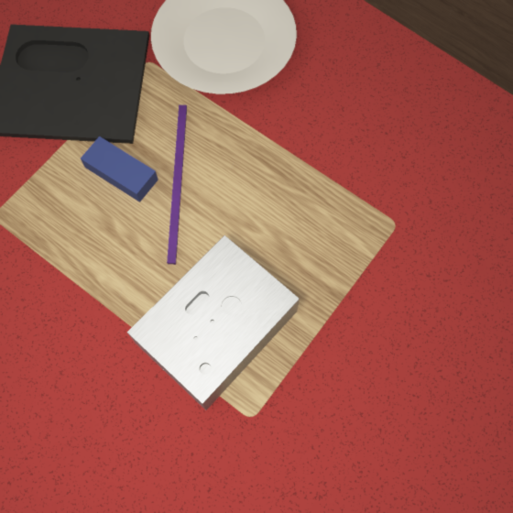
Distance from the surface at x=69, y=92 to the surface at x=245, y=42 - 23.8 cm
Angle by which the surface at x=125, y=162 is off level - 0°
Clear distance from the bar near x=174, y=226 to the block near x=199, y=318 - 3.2 cm
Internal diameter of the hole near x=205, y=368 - 1.2 cm
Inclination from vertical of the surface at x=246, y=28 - 90°
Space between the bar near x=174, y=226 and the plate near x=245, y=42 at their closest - 2.2 cm
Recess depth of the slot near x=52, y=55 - 0.8 cm
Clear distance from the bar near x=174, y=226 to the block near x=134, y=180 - 1.9 cm
